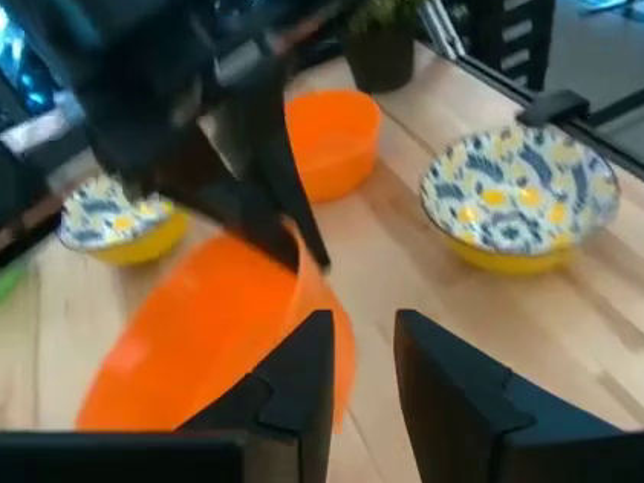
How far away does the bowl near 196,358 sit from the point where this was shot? It's roughly 9.0 in from the lens.
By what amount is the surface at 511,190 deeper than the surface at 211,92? Depth difference is 8.0 in.
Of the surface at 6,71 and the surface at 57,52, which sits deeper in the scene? The surface at 6,71 lies farther out.
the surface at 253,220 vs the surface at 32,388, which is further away It's the surface at 32,388.
